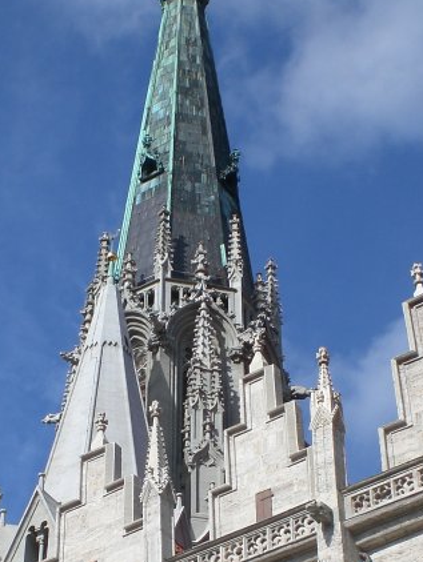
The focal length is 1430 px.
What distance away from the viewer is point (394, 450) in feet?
70.1

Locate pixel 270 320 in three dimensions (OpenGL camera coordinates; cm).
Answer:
(199, -134, -4885)

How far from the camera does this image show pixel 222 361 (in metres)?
45.3

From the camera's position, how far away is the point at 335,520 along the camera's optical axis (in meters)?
20.2

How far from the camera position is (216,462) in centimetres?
3881

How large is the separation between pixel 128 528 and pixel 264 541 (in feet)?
11.6

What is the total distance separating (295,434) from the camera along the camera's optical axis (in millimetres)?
23213

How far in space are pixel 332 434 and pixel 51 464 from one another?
11742mm

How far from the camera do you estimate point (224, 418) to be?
140 ft

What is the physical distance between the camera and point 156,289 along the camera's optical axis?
156ft

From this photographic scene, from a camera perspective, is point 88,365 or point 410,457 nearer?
point 410,457

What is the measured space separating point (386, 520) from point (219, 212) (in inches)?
1290

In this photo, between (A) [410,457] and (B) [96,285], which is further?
(B) [96,285]

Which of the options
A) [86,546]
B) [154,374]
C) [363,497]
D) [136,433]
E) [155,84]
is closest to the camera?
[363,497]

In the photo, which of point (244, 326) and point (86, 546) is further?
point (244, 326)

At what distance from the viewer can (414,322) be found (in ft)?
74.9

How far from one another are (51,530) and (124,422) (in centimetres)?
356

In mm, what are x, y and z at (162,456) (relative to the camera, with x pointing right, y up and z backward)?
(-825, -2940, -23906)

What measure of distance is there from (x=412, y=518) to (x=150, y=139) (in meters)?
36.7

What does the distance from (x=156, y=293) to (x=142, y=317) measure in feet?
5.20

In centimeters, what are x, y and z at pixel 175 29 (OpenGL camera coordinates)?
(-148, 1008, -5910)

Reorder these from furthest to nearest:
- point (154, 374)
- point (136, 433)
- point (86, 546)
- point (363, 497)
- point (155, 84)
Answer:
point (155, 84) → point (154, 374) → point (136, 433) → point (86, 546) → point (363, 497)

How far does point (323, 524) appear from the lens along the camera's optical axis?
796 inches
